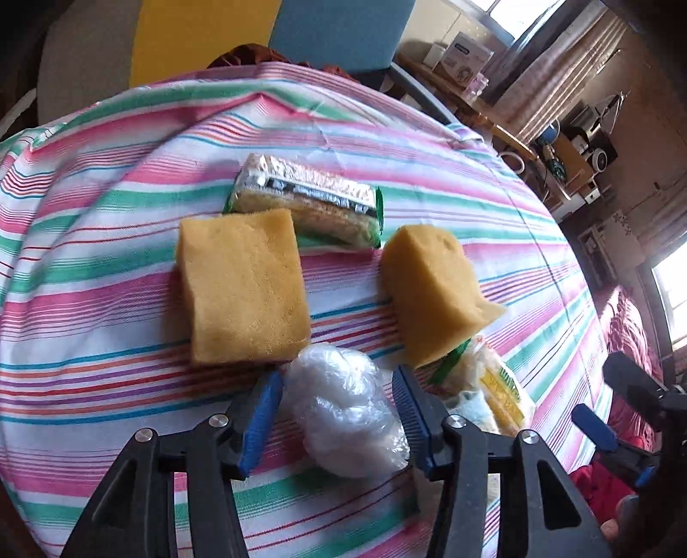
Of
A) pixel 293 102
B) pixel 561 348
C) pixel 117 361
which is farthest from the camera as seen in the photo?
pixel 561 348

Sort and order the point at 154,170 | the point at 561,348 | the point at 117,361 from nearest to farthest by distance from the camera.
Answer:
1. the point at 117,361
2. the point at 154,170
3. the point at 561,348

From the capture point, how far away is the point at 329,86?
0.771 feet

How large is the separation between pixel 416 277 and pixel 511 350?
0.14 meters

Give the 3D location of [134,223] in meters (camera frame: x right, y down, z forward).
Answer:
(-0.125, -0.047, 0.122)

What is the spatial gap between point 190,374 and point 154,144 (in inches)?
7.27

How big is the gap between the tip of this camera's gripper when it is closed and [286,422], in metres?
0.04

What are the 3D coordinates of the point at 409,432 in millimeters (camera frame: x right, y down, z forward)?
(26, 48, 85)

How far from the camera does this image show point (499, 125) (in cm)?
89.8

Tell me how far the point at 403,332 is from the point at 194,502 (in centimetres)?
14.1

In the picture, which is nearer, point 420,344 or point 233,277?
point 233,277

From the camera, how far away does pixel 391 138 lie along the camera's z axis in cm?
27.0

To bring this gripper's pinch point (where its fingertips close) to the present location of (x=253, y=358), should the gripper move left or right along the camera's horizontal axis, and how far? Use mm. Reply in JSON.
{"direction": "left", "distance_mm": 36}

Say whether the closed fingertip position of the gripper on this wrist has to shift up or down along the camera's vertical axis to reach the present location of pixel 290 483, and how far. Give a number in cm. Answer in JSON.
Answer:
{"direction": "down", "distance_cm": 5.4}

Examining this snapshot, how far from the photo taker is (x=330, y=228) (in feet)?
0.54

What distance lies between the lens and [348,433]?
0.09 m

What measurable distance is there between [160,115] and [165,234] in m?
0.13

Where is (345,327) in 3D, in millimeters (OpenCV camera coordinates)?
(5, 16, 152)

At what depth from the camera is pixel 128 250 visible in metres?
0.12

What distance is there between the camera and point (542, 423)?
0.18 m

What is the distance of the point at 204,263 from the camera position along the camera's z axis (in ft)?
0.33

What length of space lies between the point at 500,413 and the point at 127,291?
238mm

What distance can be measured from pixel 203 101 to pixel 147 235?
0.442ft

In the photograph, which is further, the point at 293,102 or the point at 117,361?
the point at 293,102

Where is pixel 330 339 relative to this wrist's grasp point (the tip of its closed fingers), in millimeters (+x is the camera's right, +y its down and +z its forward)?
(-3, -12, 14)

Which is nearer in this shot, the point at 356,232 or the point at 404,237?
the point at 404,237

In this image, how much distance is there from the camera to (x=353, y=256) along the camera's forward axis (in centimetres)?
17.6
